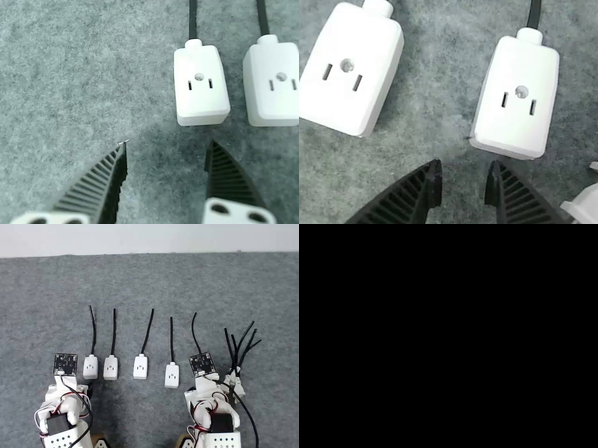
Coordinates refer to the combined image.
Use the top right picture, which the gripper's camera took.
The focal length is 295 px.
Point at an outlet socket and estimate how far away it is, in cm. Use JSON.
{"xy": [517, 97], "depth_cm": 12.4}
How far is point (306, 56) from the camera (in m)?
0.136
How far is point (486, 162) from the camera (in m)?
0.141
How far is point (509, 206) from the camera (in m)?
0.101
